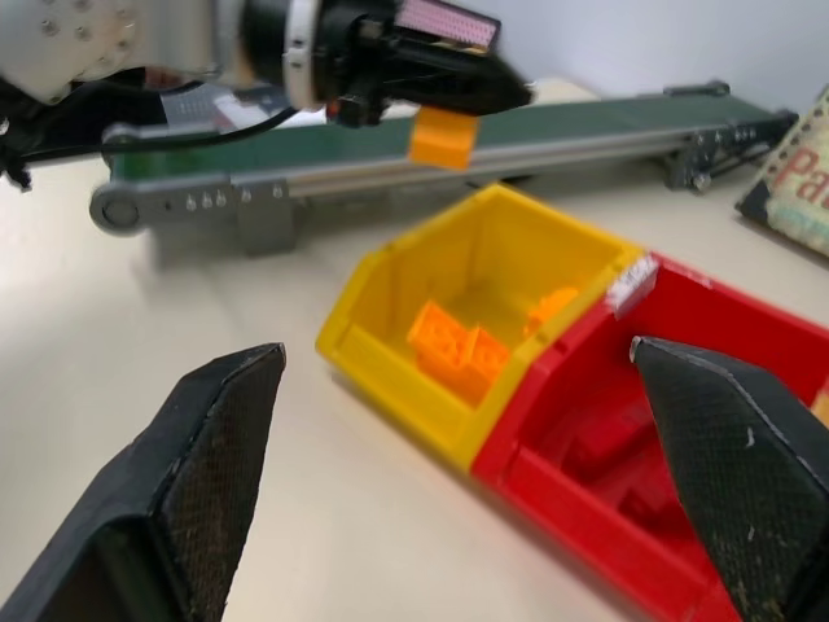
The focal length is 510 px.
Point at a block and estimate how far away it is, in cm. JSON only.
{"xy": [444, 134], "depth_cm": 23.6}
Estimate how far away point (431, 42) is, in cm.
22.5
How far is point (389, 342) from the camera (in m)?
0.331
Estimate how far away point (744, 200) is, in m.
0.508
